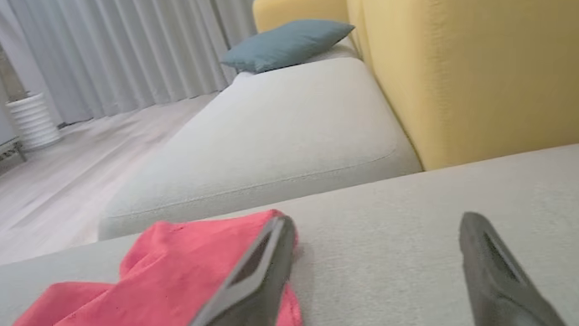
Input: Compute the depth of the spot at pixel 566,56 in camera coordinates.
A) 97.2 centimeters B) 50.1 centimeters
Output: B
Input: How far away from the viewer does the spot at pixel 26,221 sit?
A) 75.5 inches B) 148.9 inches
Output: A
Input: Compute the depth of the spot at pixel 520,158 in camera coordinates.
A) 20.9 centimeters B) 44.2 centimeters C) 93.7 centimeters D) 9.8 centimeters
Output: B
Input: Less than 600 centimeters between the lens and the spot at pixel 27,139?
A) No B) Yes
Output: B
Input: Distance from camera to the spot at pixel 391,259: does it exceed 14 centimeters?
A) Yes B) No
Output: A
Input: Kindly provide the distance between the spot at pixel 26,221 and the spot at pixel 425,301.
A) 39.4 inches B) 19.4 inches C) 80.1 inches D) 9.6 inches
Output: C
